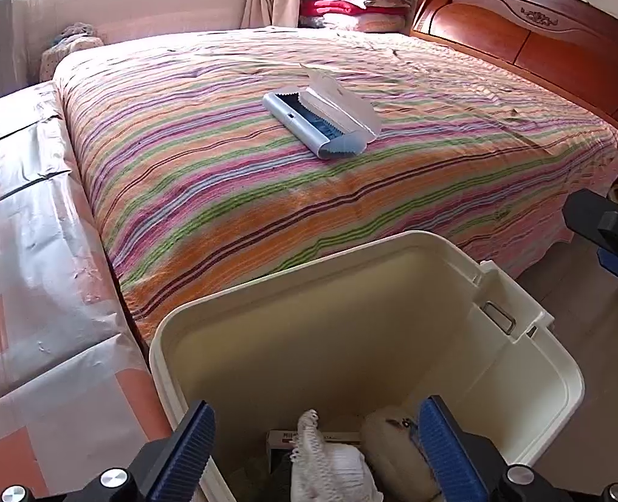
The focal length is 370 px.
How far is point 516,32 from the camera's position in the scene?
1.591 m

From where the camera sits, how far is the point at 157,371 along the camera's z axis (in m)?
0.157

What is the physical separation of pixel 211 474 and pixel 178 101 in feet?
1.567

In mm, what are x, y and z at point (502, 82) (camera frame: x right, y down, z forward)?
(728, -680, 1201)

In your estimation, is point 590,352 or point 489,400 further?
point 590,352

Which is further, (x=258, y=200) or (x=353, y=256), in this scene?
(x=258, y=200)

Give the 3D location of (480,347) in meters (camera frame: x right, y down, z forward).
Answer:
(0.127, 0.068, 0.248)

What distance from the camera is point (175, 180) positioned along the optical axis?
30.5 centimetres

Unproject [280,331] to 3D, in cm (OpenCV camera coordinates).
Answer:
(-1.8, 5.0, 22.7)

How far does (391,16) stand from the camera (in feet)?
7.040

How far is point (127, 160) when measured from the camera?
0.351 metres

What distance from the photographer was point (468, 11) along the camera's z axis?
1.783 meters

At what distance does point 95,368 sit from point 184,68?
66.1 cm

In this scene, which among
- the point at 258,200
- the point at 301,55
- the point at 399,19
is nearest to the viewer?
the point at 258,200

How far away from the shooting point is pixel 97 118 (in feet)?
1.540

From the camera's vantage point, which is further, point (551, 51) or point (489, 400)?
point (551, 51)

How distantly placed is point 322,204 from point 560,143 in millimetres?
701

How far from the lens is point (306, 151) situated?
0.362m

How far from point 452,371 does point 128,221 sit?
294mm

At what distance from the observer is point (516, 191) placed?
536 millimetres

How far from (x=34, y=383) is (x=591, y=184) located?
4.311 feet

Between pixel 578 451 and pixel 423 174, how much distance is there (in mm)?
817

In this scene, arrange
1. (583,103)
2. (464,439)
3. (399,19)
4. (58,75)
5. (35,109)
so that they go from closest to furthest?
(464,439) → (35,109) → (58,75) → (583,103) → (399,19)
